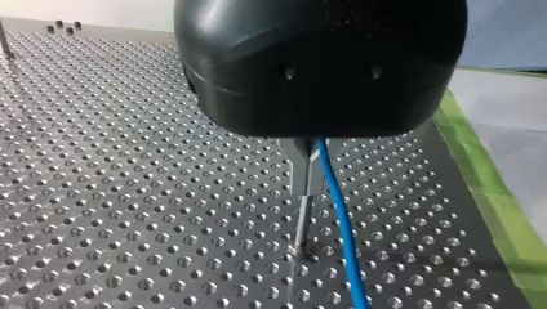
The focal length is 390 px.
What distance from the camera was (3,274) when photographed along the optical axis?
0.247 metres

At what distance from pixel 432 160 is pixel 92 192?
1.050ft

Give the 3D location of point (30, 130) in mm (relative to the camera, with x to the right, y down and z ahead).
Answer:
(-240, -35, 381)

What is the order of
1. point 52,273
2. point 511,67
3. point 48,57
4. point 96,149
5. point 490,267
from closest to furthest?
point 52,273 < point 490,267 < point 96,149 < point 48,57 < point 511,67

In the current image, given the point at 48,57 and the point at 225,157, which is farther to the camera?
the point at 48,57

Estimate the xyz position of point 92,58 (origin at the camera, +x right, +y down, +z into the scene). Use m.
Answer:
(-0.254, -0.148, 0.538)

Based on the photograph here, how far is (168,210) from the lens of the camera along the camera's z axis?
307 mm

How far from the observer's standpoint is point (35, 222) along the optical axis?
286mm

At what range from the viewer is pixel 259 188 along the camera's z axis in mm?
338

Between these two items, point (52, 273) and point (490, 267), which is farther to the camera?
point (490, 267)

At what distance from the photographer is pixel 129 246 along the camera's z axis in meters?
0.275

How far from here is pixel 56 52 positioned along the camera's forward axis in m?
0.544

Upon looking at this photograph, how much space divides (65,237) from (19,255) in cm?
2.8

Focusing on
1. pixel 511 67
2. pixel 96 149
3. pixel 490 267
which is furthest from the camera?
pixel 511 67

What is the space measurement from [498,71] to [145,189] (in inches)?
24.10

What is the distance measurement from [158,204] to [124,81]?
240mm

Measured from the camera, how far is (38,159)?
1.133 ft

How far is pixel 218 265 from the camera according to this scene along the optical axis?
0.271 metres

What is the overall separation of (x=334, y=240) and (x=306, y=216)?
0.047 m

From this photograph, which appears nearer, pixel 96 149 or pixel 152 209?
pixel 152 209

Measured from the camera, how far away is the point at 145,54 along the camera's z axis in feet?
1.861

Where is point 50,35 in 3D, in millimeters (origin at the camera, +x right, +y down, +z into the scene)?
(-343, -199, 594)

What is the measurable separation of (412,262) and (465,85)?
15.64 inches
